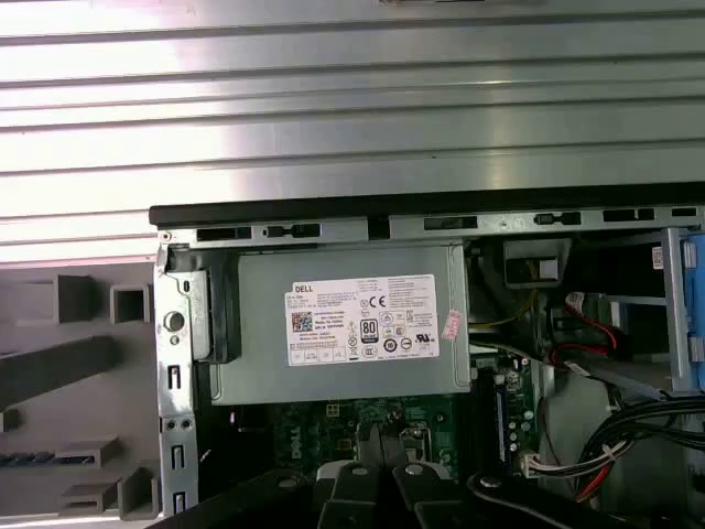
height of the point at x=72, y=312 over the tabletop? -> Approximately 26 millimetres.
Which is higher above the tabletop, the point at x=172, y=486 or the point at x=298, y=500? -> The point at x=298, y=500.
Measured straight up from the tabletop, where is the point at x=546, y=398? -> Approximately 0 millimetres.
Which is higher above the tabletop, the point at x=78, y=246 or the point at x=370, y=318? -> The point at x=370, y=318.
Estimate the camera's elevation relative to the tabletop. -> Approximately 379 millimetres.
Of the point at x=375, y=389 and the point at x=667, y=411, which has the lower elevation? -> The point at x=667, y=411.
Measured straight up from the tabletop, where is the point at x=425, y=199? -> Approximately 169 millimetres.
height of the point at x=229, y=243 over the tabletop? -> Approximately 165 millimetres.
